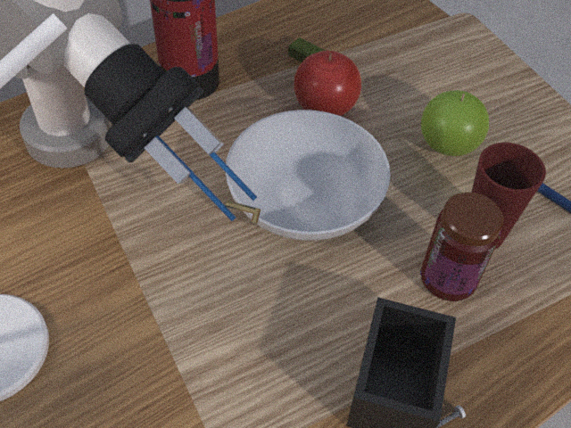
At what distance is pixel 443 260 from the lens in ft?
2.225

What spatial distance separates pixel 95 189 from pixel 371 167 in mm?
320

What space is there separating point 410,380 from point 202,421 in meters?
0.200

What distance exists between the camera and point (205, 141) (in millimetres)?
659

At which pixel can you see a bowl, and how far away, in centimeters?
(309, 174), 82.5 centimeters

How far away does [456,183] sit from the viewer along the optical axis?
82.8 centimetres

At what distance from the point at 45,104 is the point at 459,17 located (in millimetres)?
601

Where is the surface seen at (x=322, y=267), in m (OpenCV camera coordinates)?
(0.040, 0.057, 0.750)

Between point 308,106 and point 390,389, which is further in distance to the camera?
point 308,106

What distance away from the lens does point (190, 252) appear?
756 mm

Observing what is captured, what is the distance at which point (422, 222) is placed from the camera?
0.791m

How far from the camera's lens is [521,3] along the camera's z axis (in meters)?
2.220

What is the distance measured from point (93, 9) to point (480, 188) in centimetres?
41.2

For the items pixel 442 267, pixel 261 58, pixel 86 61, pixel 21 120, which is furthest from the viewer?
pixel 261 58

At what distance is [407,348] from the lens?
27.20 inches

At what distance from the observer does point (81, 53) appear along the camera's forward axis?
641 millimetres

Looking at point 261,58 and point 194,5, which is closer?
point 194,5

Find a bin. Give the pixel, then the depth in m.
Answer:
[402,368], 0.677 m

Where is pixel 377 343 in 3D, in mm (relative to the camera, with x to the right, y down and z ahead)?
(91, 129, 693)
